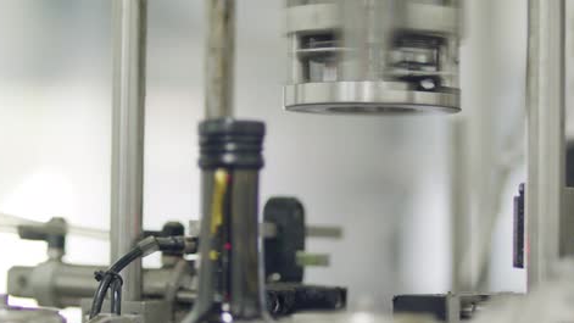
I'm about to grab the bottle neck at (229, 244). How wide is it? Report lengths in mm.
27 mm
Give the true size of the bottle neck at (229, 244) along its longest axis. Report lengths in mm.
71 mm
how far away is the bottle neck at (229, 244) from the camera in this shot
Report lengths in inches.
32.9 in
